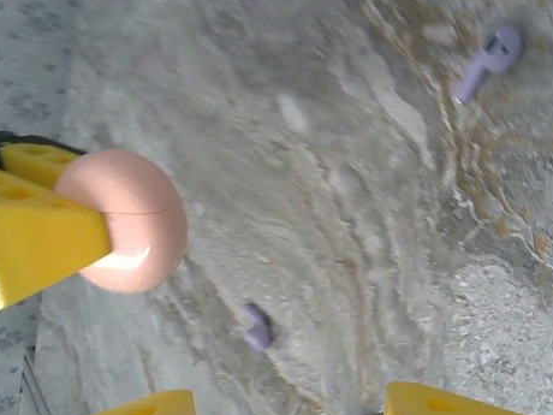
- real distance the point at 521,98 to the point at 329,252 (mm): 116
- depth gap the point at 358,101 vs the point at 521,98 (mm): 61
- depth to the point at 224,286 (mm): 321
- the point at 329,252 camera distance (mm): 249
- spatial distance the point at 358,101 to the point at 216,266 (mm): 155
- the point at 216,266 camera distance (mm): 330
